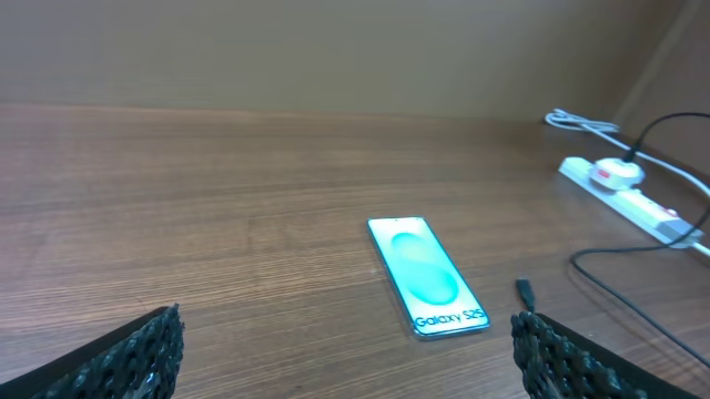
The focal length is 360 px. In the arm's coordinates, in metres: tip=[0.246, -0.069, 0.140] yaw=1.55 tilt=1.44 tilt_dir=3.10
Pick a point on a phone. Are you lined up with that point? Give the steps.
Phone: at (445, 310)
Going straight down, the gripper lands: below the image
Gap right in the image ≈ 0.105 m
Gap up in the image ≈ 0.139 m
Image right, in the arm's axes = (cos(yaw), sin(yaw)) = (cos(1.55), sin(1.55)) = (0.021, 1.000)
Image up, in the arm's axes = (-sin(yaw), cos(yaw)) = (-1.000, 0.021)
Move = gap right × image right + gap up × image up = 0.105 × (0.021, 1.000) + 0.139 × (-1.000, 0.021) = (-0.137, 0.108) m
Goal = tip + move = (0.246, -0.069) + (-0.137, 0.108) = (0.109, 0.039) m
Length of the move = √((-0.137)² + 0.108²) = 0.174 m
Lined up (within 0.02 m)? 0.174 ≥ 0.02, so no
